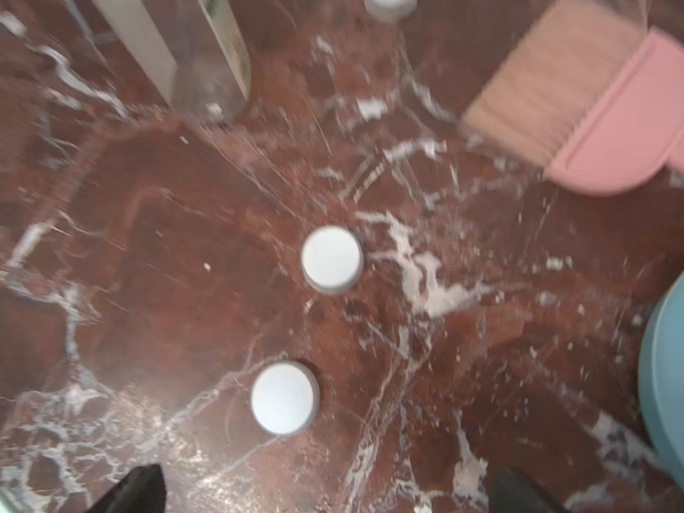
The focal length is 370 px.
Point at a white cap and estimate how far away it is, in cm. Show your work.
Pixel: (286, 385)
Opposite edges: (250, 398), (319, 398)
Size in the image = 319 - 250 = 69 px
Actual size ~ 4.1 cm
Distance = focal length * actual size / size in the image = 370 * 4.1 / 69 = 22.0 cm
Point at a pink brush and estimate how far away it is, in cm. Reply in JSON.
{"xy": [589, 99], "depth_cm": 24.7}
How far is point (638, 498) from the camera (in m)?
0.197
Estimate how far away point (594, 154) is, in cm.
24.0
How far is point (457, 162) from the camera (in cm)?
25.5
